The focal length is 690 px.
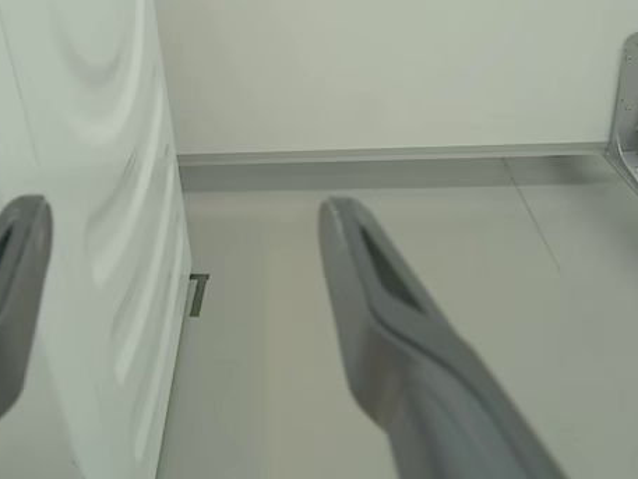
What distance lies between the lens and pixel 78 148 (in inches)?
16.42

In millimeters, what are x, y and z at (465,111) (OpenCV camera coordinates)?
(186, -172, 982)

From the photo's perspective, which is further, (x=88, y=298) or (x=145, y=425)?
(x=145, y=425)

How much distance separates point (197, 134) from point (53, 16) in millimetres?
602

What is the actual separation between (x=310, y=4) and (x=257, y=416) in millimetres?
512

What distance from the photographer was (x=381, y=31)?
913 millimetres

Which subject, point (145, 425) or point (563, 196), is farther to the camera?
point (563, 196)

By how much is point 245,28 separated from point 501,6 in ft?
1.034

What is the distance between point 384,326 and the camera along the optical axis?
9.7cm

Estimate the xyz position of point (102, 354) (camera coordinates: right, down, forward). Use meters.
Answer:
(-0.150, 0.080, 0.461)

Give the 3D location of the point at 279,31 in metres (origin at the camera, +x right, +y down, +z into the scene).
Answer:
(-0.054, -0.272, 0.903)

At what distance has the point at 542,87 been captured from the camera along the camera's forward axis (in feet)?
3.182

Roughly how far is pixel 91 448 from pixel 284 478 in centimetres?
26.3

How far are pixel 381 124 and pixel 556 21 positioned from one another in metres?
0.241

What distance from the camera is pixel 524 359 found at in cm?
78.5

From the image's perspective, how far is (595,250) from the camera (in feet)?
3.097

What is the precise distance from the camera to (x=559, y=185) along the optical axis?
107.7cm

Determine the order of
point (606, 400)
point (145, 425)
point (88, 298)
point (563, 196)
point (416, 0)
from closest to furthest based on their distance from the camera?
point (88, 298)
point (145, 425)
point (606, 400)
point (416, 0)
point (563, 196)

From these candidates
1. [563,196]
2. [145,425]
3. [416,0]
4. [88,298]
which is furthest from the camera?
[563,196]

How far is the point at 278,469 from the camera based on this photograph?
26.08 inches

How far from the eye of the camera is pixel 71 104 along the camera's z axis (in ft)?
1.341

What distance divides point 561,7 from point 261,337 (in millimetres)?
542
